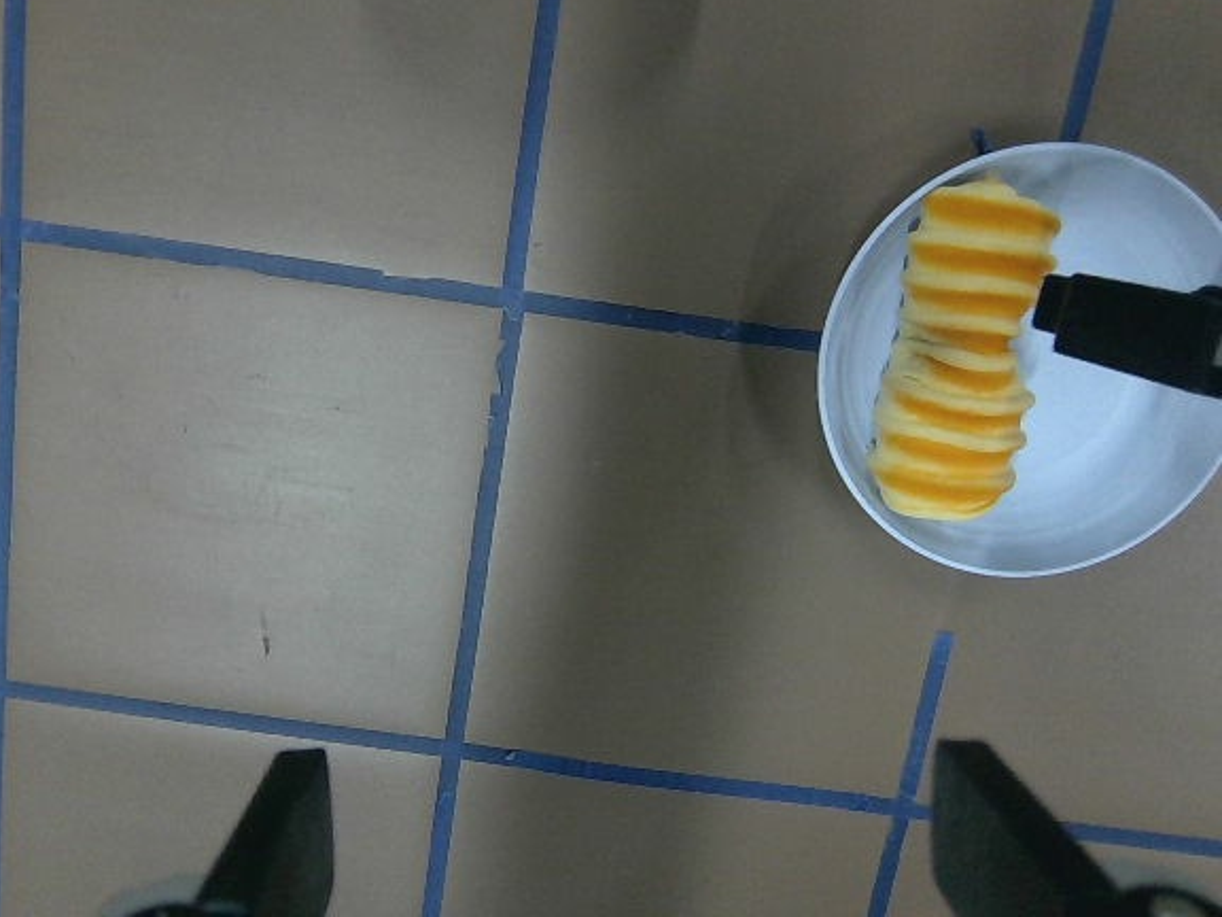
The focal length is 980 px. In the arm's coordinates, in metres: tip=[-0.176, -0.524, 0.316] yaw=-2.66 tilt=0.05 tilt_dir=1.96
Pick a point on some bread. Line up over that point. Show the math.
Bread: pixel (955, 355)
Where the gripper would land: (582, 420)
Gap right in the picture ≈ 0.160 m
Gap up in the picture ≈ 0.034 m
Picture right, in the arm's axes = (cos(yaw), sin(yaw)) = (cos(-2.66), sin(-2.66)) = (-0.886, -0.463)
Picture up, in the arm's axes = (-sin(yaw), cos(yaw)) = (0.463, -0.886)
Move = gap right × picture right + gap up × picture up = 0.160 × (-0.886, -0.463) + 0.034 × (0.463, -0.886) = (-0.126, -0.104) m
New position = tip + move = (-0.176, -0.524) + (-0.126, -0.104) = (-0.302, -0.628) m
Distance to move = √((-0.126)² + (-0.104)²) = 0.163 m
Lined up to begin with (within 0.02 m)? 0.163 ≥ 0.02, so no
